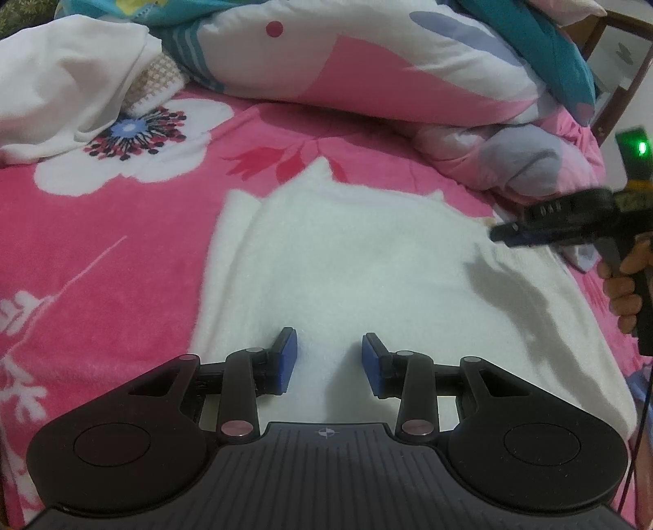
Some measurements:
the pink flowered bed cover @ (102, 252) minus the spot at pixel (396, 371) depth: 2.3 inches.
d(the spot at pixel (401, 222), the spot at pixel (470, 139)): 9.6 inches.
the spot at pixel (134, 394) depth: 2.9 inches.
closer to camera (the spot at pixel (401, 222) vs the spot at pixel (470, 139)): The spot at pixel (401, 222).
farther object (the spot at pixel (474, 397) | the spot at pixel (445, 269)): The spot at pixel (445, 269).
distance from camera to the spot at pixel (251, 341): 6.0 inches.
